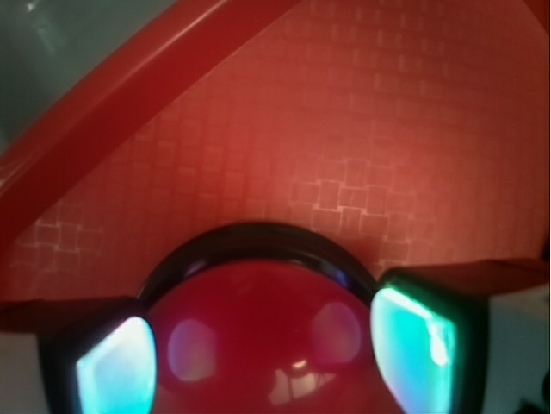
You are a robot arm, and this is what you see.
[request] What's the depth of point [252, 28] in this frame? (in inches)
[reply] 3.6 in.
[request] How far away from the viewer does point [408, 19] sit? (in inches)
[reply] 3.7 in.
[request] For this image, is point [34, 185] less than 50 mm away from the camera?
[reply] No.
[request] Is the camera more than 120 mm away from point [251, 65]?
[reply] No.
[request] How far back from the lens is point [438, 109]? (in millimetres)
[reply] 95 mm.
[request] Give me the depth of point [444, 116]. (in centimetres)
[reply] 9.5 cm.
